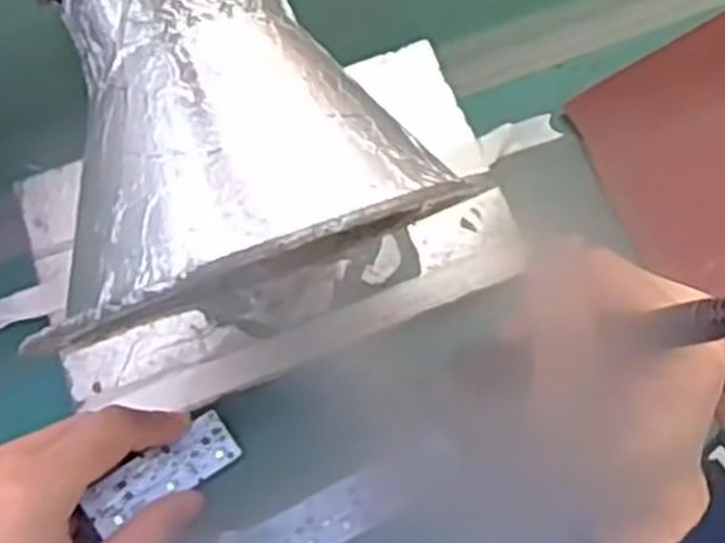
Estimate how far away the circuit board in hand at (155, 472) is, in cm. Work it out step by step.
Opposite edges: (70, 529), (230, 431)
True size: about 8.1 cm
Apparent size = sqrt((230 - 70)^2 + (529 - 431)^2) = 188 px
Focal length: about 920 px
Distance = focal length * true size / apparent size = 920 * 8.1 / 188 = 39.6 cm
